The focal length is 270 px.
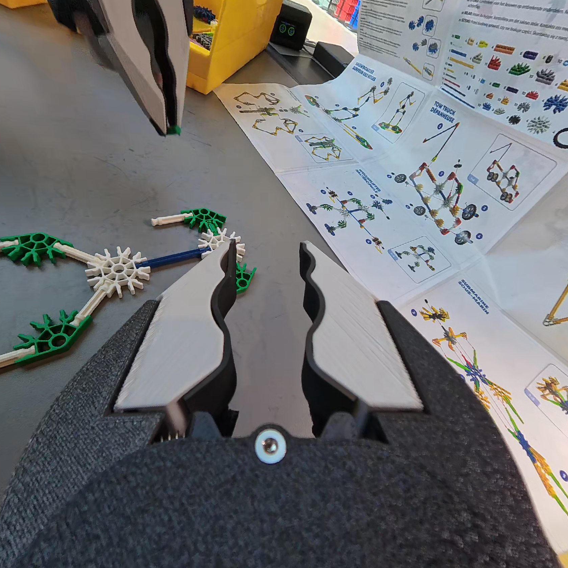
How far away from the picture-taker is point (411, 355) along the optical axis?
0.078 metres

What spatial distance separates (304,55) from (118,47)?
0.519 metres

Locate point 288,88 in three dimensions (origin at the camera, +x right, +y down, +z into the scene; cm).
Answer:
(0.5, -31.3, 42.2)

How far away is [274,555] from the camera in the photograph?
41 mm

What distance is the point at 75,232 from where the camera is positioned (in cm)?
18.4

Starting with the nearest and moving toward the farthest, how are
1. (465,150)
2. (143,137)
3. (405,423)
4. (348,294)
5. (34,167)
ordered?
(405,423) → (348,294) → (34,167) → (143,137) → (465,150)

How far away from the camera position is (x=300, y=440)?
0.054 m

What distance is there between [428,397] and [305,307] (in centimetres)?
5.6

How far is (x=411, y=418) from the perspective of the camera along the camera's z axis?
0.210ft

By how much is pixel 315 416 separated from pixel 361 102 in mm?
465

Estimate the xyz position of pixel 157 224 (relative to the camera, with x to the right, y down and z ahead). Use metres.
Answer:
(-0.102, -0.048, 0.208)

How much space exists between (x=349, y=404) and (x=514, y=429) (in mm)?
244

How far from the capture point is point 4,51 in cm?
25.3

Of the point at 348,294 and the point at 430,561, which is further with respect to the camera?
the point at 348,294

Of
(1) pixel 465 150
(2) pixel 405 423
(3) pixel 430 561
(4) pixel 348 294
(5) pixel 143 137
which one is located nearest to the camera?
(3) pixel 430 561

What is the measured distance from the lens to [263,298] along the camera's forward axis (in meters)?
0.210

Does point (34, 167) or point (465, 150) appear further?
point (465, 150)

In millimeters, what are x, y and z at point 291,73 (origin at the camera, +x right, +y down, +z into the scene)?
(12, -372, 463)

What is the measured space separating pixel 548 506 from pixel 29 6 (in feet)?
2.349

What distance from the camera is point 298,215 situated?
27.5 centimetres

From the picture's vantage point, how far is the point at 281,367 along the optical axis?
0.613ft

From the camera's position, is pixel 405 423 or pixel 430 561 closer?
pixel 430 561

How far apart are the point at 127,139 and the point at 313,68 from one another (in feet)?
1.449
